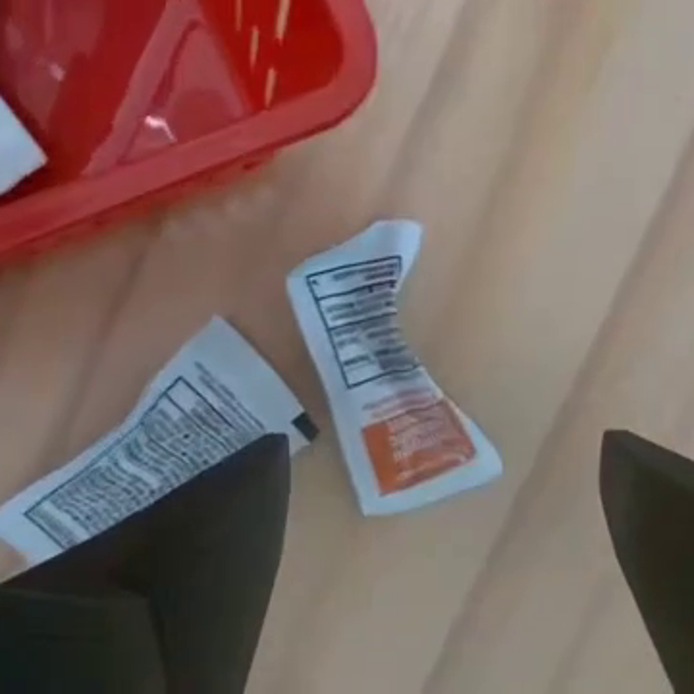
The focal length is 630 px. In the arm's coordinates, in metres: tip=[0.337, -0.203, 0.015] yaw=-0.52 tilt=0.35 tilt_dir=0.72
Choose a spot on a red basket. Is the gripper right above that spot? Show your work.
Red basket: at (159, 89)
Where the gripper would land: (434, 438)
Gap right in the image ≈ -0.055 m
Gap up in the image ≈ 0.070 m
Image right, in the arm's axes = (cos(yaw), sin(yaw)) = (cos(-0.52), sin(-0.52)) = (0.868, -0.497)
Image up, in the arm's axes = (-sin(yaw), cos(yaw)) = (0.497, 0.868)
Move = gap right × image right + gap up × image up = -0.055 × (0.868, -0.497) + 0.070 × (0.497, 0.868) = (-0.013, 0.088) m
New position = tip + move = (0.337, -0.203) + (-0.013, 0.088) = (0.324, -0.115) m
Length of the move = √((-0.013)² + 0.088²) = 0.089 m
Lined up (within 0.02 m)? 0.089 ≥ 0.02, so no
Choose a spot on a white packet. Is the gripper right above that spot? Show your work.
White packet: at (417, 450)
Where the gripper would land: (434, 438)
Gap right in the image ≈ -0.003 m
Gap up in the image ≈ -0.002 m
Image right, in the arm's axes = (cos(yaw), sin(yaw)) = (cos(-0.52), sin(-0.52)) = (0.868, -0.497)
Image up, in the arm's axes = (-sin(yaw), cos(yaw)) = (0.497, 0.868)
Move = gap right × image right + gap up × image up = -0.003 × (0.868, -0.497) + (-0.002) × (0.497, 0.868) = (-0.004, 0.000) m
New position = tip + move = (0.337, -0.203) + (-0.004, 0.000) = (0.333, -0.203) m
Length of the move = √((-0.004)² + 0.000²) = 0.004 m
Lined up (within 0.02 m)? 0.004 < 0.02, so yes
